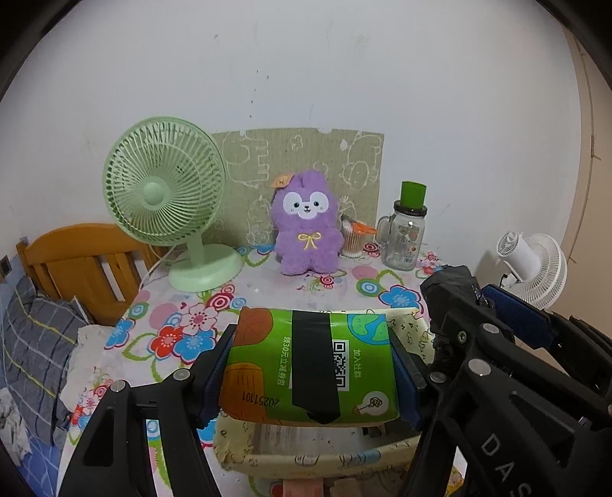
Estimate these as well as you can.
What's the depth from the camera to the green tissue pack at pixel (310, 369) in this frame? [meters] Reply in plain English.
Relative to the camera, the green tissue pack at pixel (310, 369) sits at a depth of 0.088 m.
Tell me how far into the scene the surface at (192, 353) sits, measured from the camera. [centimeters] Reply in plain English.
The surface at (192, 353) is at a depth of 30.3 cm.
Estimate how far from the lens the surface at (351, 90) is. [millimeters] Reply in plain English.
In this image, the depth of the surface at (351, 90) is roughly 413 mm.
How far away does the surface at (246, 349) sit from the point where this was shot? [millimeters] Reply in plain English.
The surface at (246, 349) lies at roughly 93 mm from the camera.
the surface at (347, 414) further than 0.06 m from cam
Yep.
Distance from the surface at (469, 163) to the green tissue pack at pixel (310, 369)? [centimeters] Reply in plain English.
Measured point to point, the green tissue pack at pixel (310, 369) and the surface at (469, 163) are 70.8 cm apart.
